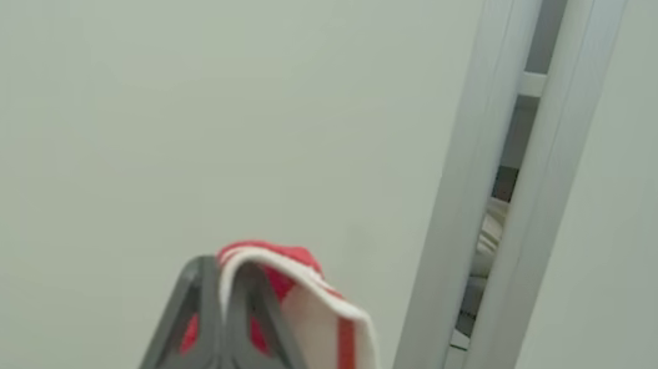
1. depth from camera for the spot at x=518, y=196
47.4 cm
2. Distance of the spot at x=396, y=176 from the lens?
49.4 cm
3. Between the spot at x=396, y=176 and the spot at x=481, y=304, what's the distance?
11.4 cm
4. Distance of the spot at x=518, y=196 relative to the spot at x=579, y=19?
12.5 cm
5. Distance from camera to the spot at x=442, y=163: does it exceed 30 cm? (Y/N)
Y
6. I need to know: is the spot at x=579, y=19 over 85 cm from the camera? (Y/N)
N
